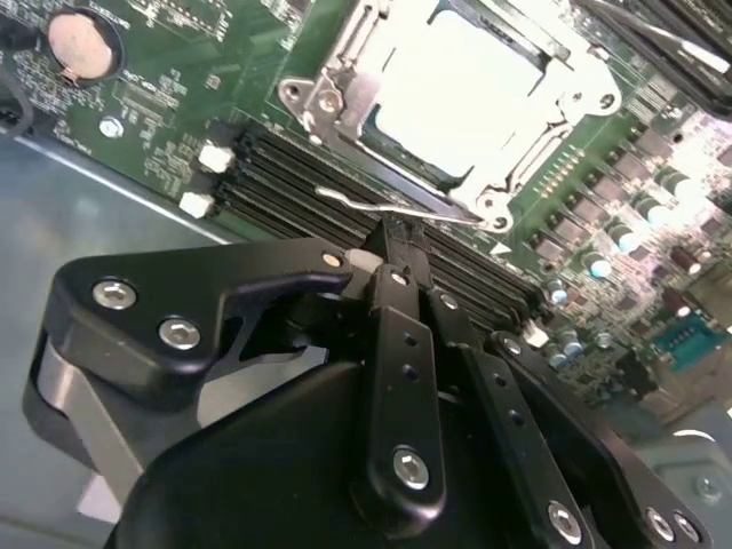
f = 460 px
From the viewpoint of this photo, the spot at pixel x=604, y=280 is 0.196 m away.
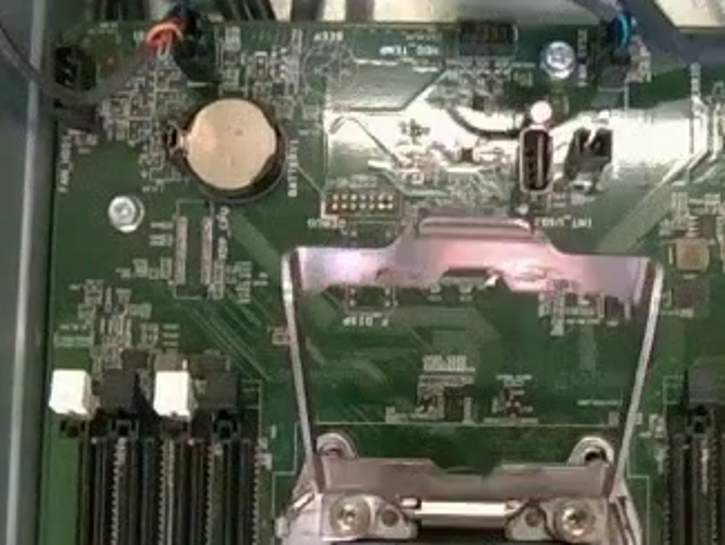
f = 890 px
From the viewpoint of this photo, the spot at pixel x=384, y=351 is 0.191 m away.
